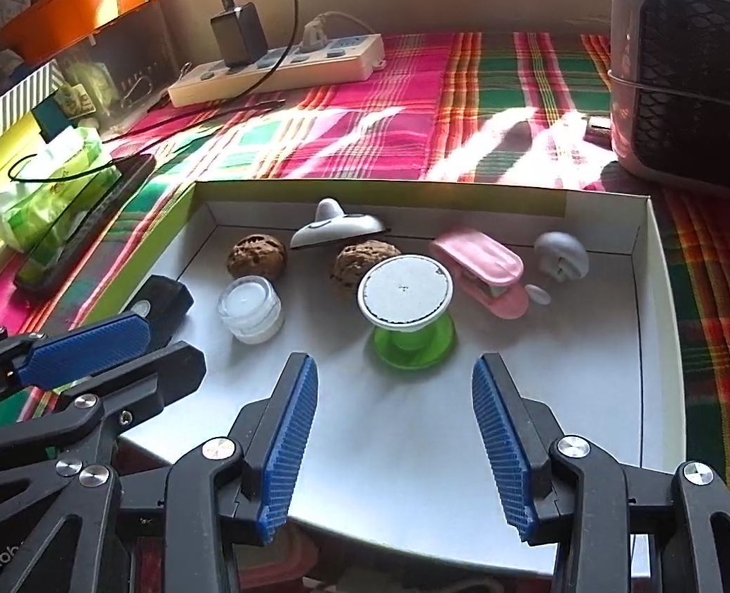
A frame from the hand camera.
Q: Could you figure out which of point (681,434) and point (563,166) is farther away?
A: Point (563,166).
Q: Please report the distance between the lens and point (490,192).
A: 18 cm.
Q: Depth reading at point (210,207)?
A: 25 cm.
Q: Check whether the distance from the camera to point (551,77) exceeds 60 cm.
A: Nope.
Q: How far is point (563,166) located from point (111,407)?
A: 25 cm.
